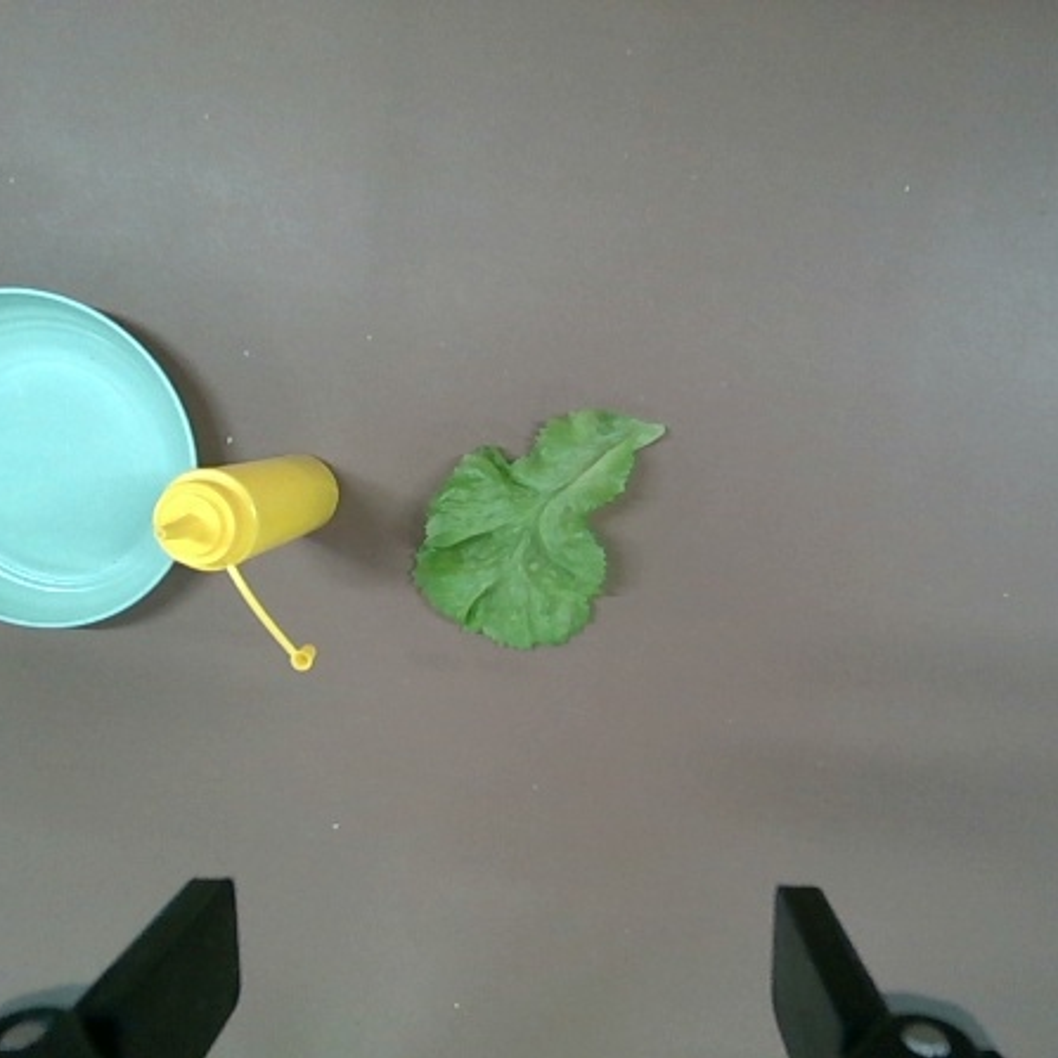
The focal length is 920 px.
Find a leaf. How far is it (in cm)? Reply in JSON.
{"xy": [512, 557], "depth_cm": 54.8}
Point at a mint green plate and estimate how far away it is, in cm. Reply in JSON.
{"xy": [29, 436], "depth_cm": 54.9}
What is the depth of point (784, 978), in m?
0.14
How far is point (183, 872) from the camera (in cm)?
61.0
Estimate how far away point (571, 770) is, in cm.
58.5
